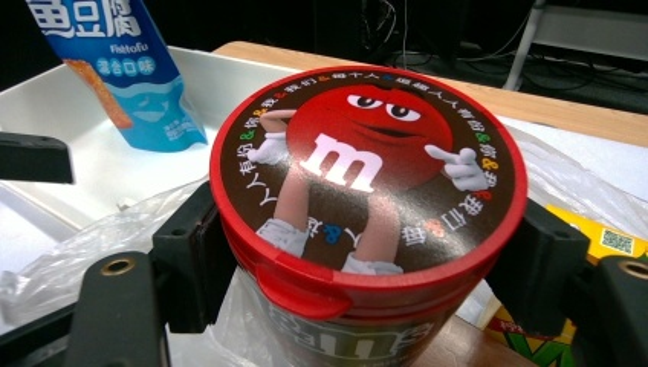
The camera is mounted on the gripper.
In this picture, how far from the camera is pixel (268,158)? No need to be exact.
about 7 cm
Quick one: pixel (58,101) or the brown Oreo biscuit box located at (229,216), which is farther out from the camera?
no brown Oreo biscuit box in this image
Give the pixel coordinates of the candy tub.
(367,222)
